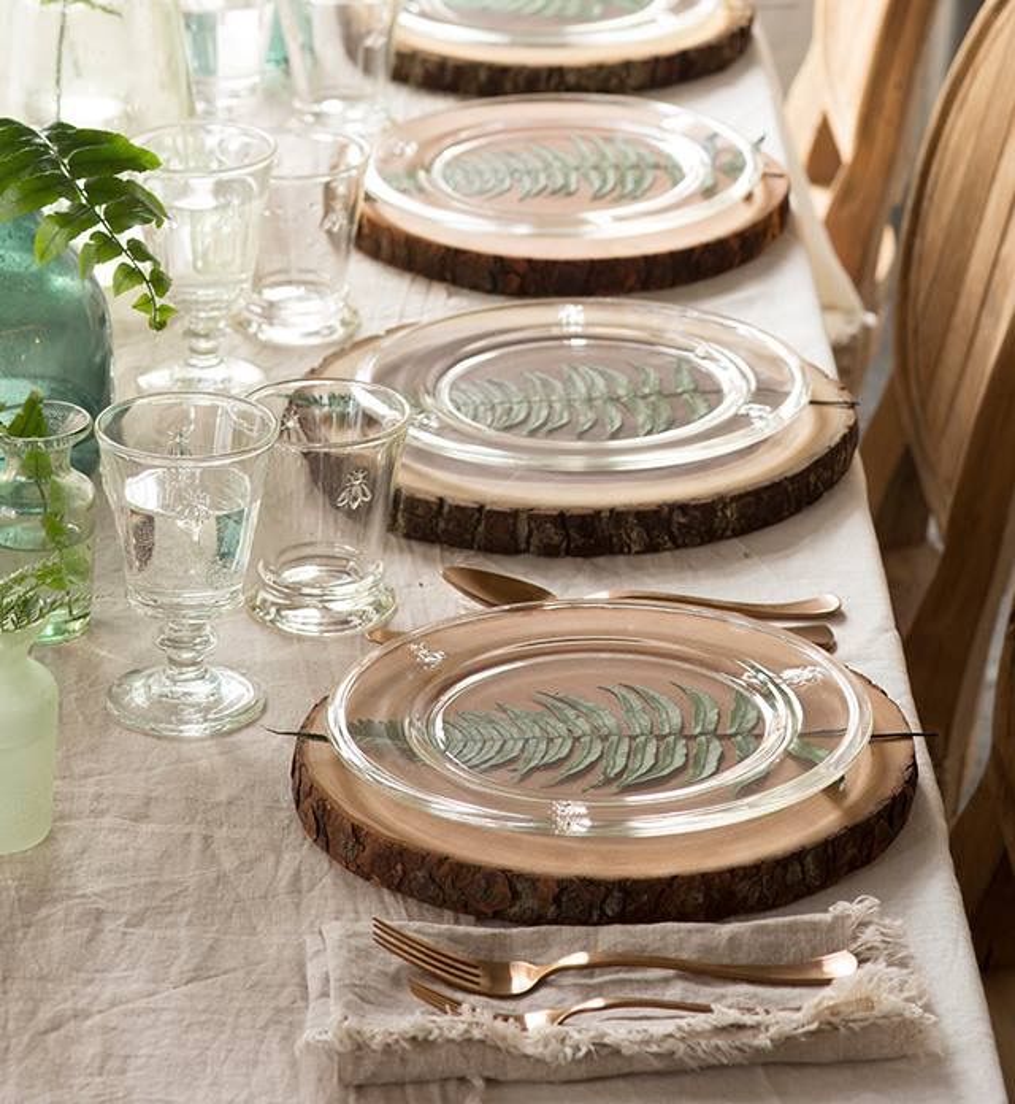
Let me know the length of the copper spoon at pixel (533, 590).
About 0.7 ft

Range to the copper spoon at pixel (533, 590)?
About 5.5 ft

Say how far the copper spoon at pixel (533, 590) is from the clear glass cup at pixel (184, 546).
About 0.7 ft

How long is the clear glass plate at pixel (598, 720), as best you can tell?
About 0.9 ft

Please, the length of the copper fork at pixel (584, 960)?
About 0.7 ft

Longest visible extent of the clear glass cup at pixel (184, 546)?
About 0.5 ft

In the real world, how long is the linen napkin at pixel (598, 1046)?
About 0.8 ft

